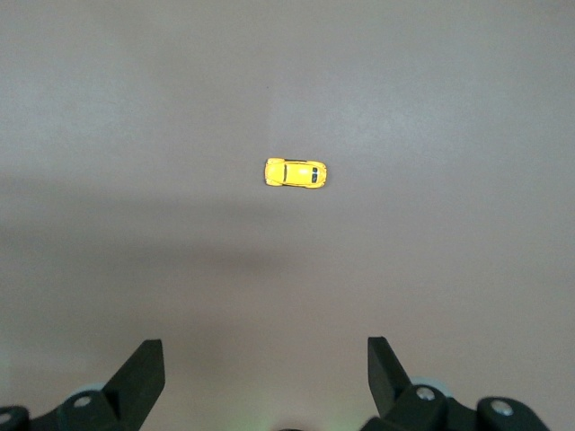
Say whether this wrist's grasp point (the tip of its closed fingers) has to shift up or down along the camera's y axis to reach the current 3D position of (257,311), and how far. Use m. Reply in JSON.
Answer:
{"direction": "down", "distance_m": 0.117}

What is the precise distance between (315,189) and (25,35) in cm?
57.8

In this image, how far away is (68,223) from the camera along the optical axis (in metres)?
0.654

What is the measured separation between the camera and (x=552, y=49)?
1.805ft

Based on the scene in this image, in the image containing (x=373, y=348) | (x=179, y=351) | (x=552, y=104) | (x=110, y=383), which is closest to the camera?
(x=110, y=383)

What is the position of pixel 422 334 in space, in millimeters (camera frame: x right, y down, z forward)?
(245, 216, 636)

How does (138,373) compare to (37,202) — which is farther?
(37,202)

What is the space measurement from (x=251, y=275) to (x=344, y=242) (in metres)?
0.181

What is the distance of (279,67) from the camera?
586 mm

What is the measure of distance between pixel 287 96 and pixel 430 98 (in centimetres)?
24.0

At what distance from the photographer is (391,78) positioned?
0.575 meters

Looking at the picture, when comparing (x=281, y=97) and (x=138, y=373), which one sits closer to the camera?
(x=138, y=373)

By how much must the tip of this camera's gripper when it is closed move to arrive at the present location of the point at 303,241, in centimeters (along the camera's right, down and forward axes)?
(3.5, -1.5, 46.4)

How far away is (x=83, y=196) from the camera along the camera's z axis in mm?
644

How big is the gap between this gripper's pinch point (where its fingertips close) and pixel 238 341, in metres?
0.539

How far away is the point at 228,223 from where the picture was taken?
0.632m

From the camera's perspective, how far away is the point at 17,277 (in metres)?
0.681

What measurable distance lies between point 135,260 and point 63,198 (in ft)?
0.583

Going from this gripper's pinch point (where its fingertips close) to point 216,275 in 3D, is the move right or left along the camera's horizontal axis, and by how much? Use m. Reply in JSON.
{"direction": "left", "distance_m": 0.125}

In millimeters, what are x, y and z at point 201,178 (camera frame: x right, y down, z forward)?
(-158, -69, 623)

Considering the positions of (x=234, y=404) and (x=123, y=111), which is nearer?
(x=123, y=111)

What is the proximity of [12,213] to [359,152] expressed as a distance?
2.179 feet

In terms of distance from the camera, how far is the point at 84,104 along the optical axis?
0.619 metres

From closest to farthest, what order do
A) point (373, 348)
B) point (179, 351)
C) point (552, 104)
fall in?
1. point (373, 348)
2. point (552, 104)
3. point (179, 351)

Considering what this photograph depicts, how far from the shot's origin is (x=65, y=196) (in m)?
0.647

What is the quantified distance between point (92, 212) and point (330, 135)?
46.0 centimetres

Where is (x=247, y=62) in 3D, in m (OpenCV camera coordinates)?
(-0.072, -0.263, 0.588)
